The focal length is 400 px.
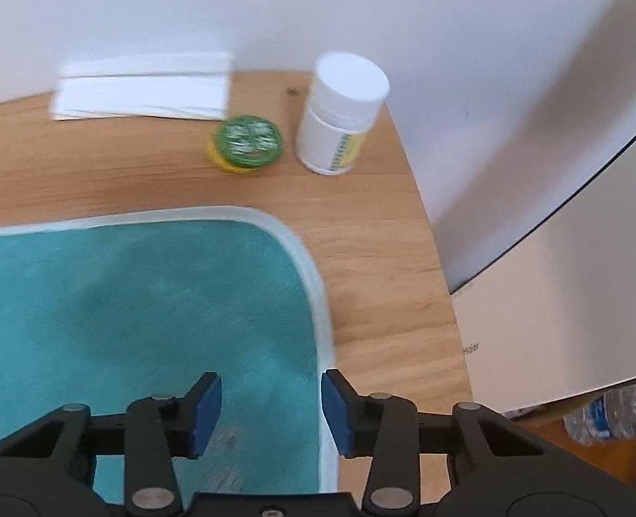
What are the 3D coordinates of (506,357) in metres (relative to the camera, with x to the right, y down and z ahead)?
(0.204, 0.102, 0.391)

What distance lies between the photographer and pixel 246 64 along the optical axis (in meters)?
0.28

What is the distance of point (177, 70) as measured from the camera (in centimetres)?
25.8

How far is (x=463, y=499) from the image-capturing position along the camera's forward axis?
5.3 centimetres

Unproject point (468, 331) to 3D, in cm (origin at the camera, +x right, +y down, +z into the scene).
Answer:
(18.6, 8.6, 46.4)

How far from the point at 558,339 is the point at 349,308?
0.731ft

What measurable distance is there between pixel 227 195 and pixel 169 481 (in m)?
0.21

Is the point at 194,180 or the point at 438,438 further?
the point at 194,180

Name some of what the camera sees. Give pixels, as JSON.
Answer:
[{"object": "towel", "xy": [61, 325]}]

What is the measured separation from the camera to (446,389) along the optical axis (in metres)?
0.23

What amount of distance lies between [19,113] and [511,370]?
1.690 feet

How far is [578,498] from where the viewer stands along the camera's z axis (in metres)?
0.05

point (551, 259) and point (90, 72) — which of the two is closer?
point (90, 72)

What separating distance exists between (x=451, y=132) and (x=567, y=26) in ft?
0.57

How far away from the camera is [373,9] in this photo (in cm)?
24.8

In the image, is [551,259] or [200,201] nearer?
[200,201]

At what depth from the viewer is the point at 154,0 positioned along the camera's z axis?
20.2cm

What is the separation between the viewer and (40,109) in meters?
0.24
